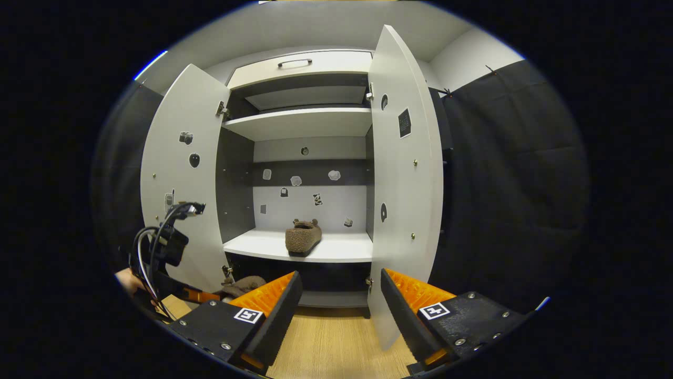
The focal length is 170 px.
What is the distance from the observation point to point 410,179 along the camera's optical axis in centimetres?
19.9

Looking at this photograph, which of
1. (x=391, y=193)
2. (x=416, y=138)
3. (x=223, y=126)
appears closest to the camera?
(x=416, y=138)

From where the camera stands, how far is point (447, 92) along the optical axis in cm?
75.3

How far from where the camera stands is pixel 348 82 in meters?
0.47

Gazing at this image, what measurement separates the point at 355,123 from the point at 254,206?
57.9cm

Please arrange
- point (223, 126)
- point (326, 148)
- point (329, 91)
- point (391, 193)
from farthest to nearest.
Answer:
point (326, 148), point (329, 91), point (223, 126), point (391, 193)

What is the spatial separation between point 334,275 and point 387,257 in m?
0.40

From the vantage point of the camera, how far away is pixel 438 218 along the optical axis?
0.487 feet

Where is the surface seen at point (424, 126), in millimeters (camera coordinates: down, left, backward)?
(-84, -94, -150)

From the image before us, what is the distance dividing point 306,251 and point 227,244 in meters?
0.28

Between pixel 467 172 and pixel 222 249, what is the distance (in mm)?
1183

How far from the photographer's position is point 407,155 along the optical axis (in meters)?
0.21

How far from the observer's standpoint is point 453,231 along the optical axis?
0.79m

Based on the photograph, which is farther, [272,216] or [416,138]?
[272,216]

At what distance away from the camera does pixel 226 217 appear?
1.569 ft

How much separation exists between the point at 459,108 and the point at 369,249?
1052 mm

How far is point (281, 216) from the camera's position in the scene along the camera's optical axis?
70.1 cm

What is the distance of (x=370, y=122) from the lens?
0.50 metres

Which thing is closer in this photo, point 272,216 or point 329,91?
point 329,91

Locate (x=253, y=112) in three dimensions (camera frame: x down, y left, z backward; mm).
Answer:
(-409, 375, -593)

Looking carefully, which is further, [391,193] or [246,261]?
[246,261]

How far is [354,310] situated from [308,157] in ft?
2.42

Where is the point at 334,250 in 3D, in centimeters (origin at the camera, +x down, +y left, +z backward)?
(19.4, 1.0, -47.5)
